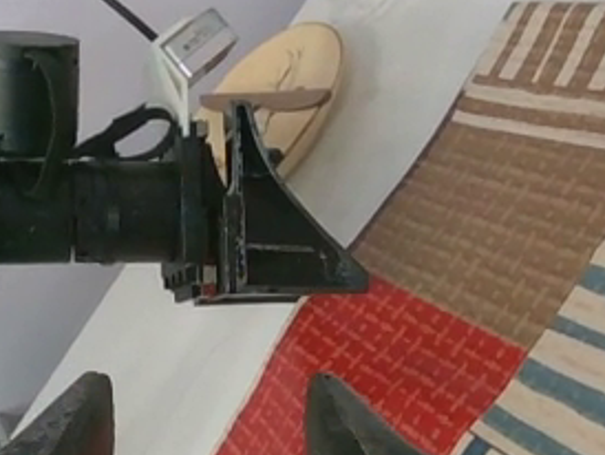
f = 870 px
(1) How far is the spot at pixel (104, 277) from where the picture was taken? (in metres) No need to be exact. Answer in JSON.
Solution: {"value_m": 0.85}
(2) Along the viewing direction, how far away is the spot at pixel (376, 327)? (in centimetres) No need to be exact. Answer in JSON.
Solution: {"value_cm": 49}
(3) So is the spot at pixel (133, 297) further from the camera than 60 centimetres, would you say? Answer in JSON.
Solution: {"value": true}
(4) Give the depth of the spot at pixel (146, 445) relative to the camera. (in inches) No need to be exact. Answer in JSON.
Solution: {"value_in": 24}
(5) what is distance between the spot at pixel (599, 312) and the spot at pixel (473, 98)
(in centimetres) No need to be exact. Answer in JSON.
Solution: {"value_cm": 20}
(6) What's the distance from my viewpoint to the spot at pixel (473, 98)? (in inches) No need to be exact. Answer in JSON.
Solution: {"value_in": 22}
